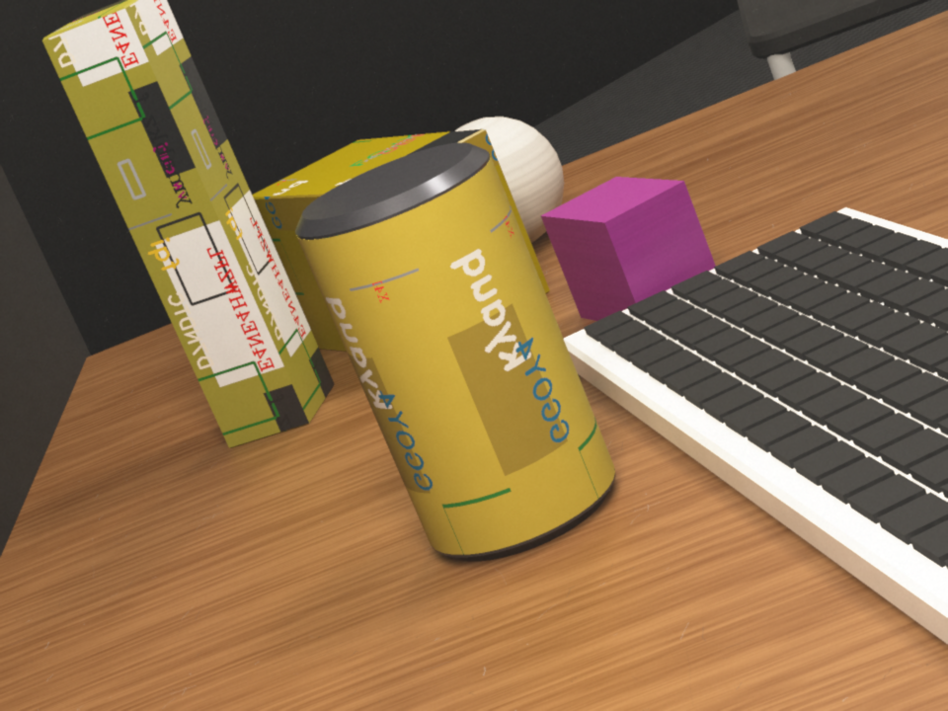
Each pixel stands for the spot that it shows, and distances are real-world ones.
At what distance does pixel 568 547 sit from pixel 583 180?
0.48 meters

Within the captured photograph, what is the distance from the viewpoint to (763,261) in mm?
767

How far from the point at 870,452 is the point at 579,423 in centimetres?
10.5

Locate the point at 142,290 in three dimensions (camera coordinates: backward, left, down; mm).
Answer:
(-4305, 709, -138)

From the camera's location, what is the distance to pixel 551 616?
587 millimetres

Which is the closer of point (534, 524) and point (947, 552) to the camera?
point (947, 552)

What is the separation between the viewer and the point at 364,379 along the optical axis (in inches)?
25.04

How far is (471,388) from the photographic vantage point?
24.36 inches

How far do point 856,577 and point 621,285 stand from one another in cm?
28.6

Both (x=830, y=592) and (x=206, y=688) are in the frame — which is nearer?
(x=830, y=592)

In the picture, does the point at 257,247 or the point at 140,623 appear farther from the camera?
the point at 257,247

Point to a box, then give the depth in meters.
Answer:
[192,217], 0.833 meters

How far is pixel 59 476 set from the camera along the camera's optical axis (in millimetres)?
935

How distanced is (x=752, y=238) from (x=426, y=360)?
0.933ft

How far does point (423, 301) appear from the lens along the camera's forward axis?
610mm

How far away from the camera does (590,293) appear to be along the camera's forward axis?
2.726ft

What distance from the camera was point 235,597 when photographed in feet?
2.30

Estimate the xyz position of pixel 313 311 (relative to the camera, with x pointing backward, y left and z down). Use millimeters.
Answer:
(-950, 76, -21)
